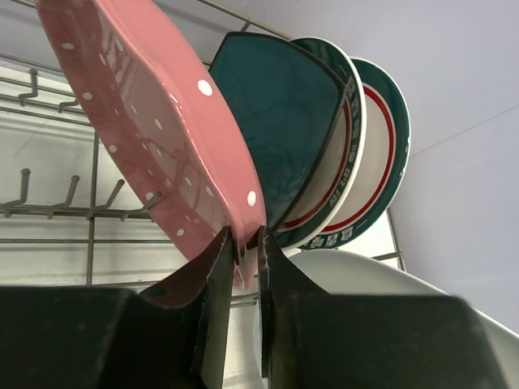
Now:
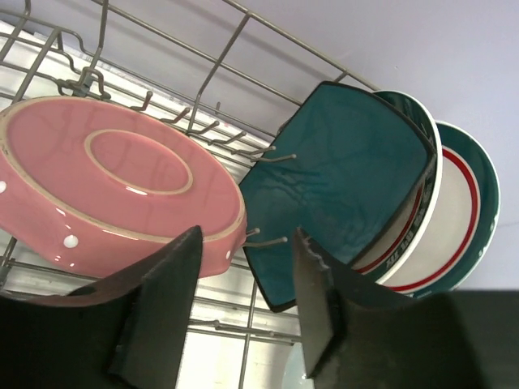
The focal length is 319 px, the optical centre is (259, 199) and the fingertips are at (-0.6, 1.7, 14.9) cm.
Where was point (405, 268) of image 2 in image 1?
[346, 203]
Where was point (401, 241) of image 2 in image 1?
[339, 178]
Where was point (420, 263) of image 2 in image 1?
[354, 196]
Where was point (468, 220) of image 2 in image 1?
[387, 147]
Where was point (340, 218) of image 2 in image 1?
[271, 169]
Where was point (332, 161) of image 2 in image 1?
[253, 115]
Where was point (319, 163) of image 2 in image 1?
[241, 119]
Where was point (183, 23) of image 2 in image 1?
out of view
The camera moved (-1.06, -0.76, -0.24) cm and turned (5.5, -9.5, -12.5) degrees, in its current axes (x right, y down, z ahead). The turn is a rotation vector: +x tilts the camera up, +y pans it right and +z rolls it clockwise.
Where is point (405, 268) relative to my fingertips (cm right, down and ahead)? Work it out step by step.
In image 1: (346, 203)
Lens distortion: small
Corrected for the turn = (346, 203) rotated by (-5.5, 9.5, 12.5) degrees = (400, 261)
Disparity in y = 261 - 268 = -7 px, too small to triangulate
Depth ≈ 28.9 cm
Right of the camera ≈ 13.4 cm
Down from the camera ≈ 6.3 cm
From the fingertips = (right, down, depth) - fingertips = (13.4, 6.3, 28.9) - (-0.6, 1.7, 14.9) = (14.0, 4.6, 14.0) cm
Between the fingers? no
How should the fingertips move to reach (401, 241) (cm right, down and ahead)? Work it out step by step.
In image 1: (339, 178)
Lens distortion: small
Corrected for the turn = (339, 178) rotated by (-5.5, 9.5, 12.5) degrees = (397, 233)
Disparity in y = 233 - 241 = -8 px, too small to triangulate
Depth ≈ 20.9 cm
Right of the camera = (x - centre x) · depth / focal length = (401 - 259) · 20.9 / 319 = 9.3 cm
Down from the camera = (y - centre y) · depth / focal length = (241 - 199) · 20.9 / 319 = 2.8 cm
From the fingertips = (right, down, depth) - fingertips = (9.3, 2.8, 20.9) - (-0.6, 1.7, 14.9) = (9.9, 1.1, 6.0) cm
Between the fingers? no
